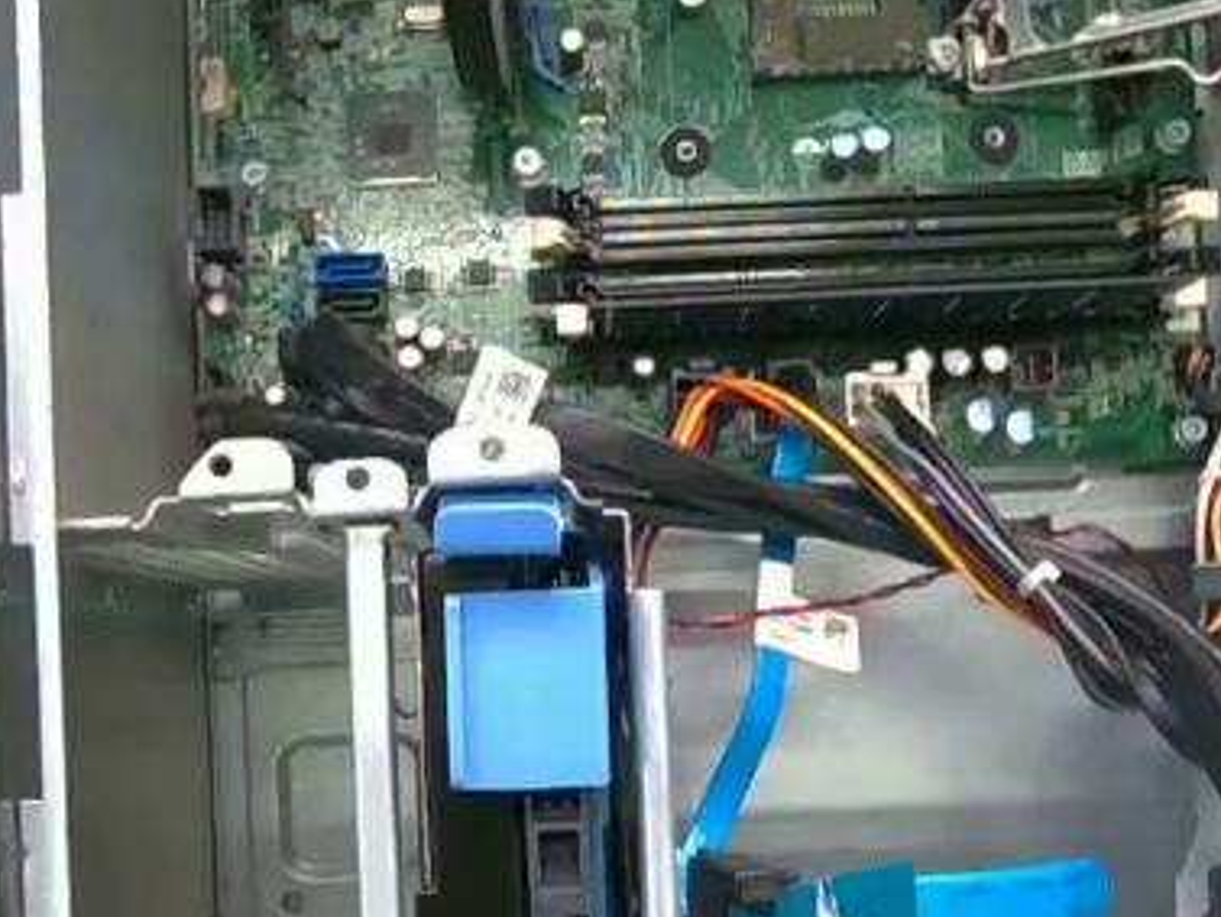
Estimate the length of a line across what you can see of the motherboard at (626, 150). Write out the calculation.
True size ~ 24.6 cm
Opposite edges: (195, 150), (1199, 150)
Size in pixels = 1199 - 195 = 1004 px
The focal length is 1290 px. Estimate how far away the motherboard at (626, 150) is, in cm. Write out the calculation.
Distance = focal length * true size / size in pixels = 1290 * 24.6 / 1004 = 31.6 cm
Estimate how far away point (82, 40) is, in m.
0.243
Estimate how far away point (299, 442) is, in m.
0.267
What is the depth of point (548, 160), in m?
0.315
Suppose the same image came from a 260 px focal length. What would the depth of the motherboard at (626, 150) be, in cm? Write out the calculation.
Distance = focal length * true size / size in pixels = 260 * 24.6 / 1004 = 6.4 cm
